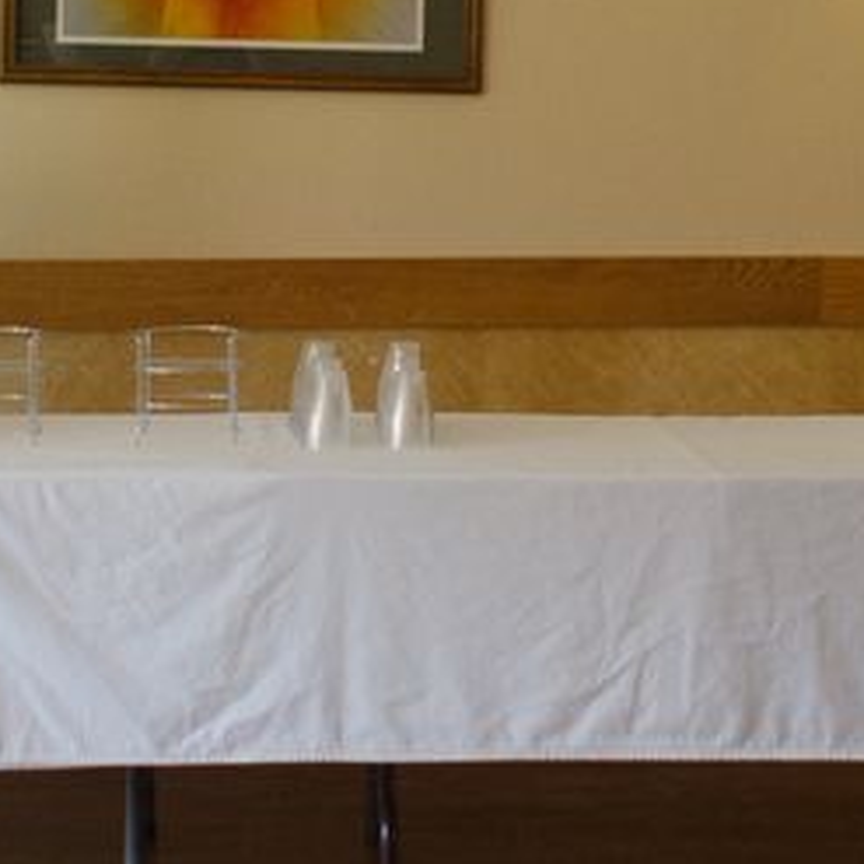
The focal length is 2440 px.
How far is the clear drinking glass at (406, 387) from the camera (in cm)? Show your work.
Endpoints: (406, 340), (405, 449)
True size ≈ 17.0 cm
Size in the image = √((406 − 405)² + (449 − 340)²) = 109 px
Distance = focal length × true size / size in the image = 2440 × 17.0 / 109 = 380.6 cm
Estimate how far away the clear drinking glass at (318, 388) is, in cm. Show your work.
Endpoints: (321, 338), (321, 450)
True size ≈ 17.3 cm
Size in the image = 450 − 338 = 112 px
Distance = focal length × true size / size in the image = 2440 × 17.3 / 112 = 376.9 cm
